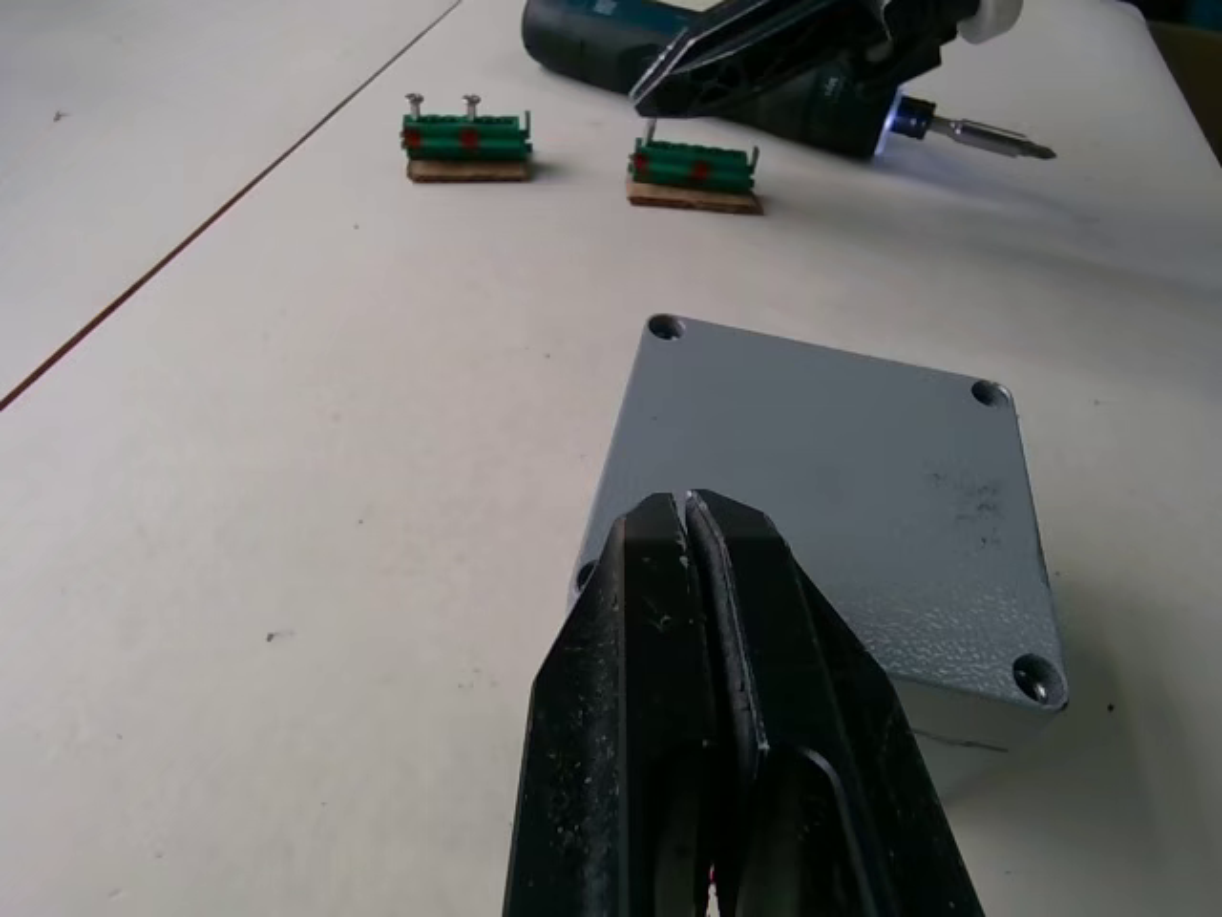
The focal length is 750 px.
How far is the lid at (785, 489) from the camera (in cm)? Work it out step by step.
Real size ≈ 7.5 cm
Endpoints: (611, 446), (1041, 554)
Size in pixels = √((1041 − 611)² + (554 − 446)²) = 443 px
Distance from the camera = focal length × real size / size in pixels = 750 × 7.5 / 443 = 12.7 cm
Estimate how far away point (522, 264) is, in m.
0.253
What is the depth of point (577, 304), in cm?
24.2
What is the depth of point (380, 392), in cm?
21.1
